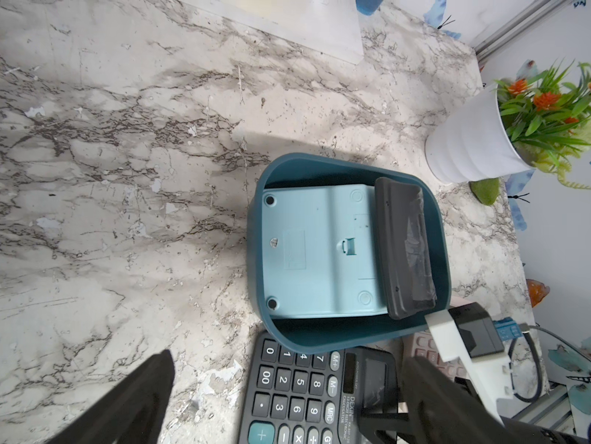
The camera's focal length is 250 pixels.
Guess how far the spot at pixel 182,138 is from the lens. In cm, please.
24.7 cm

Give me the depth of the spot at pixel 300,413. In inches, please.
9.4 in

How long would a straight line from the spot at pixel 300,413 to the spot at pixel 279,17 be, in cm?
42.6 cm

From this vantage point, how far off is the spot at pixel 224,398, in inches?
8.8 in

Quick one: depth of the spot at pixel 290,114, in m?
0.317 m

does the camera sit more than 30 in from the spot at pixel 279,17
no

